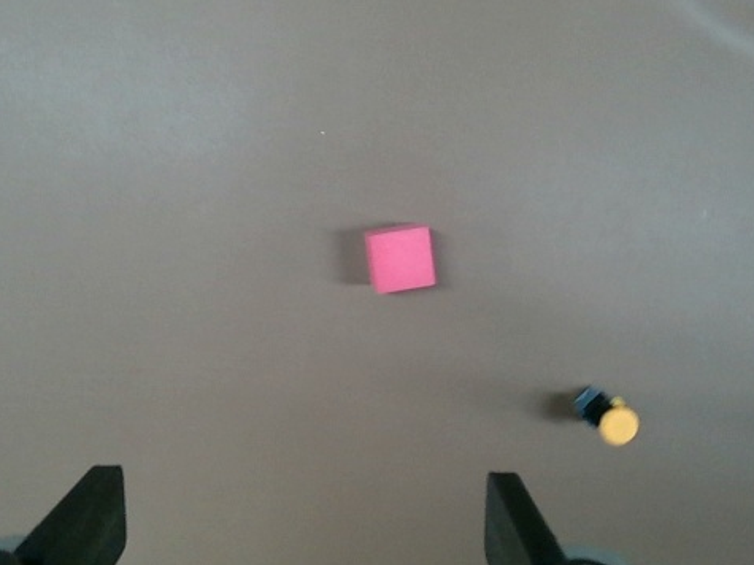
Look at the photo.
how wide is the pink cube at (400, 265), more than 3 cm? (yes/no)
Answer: yes
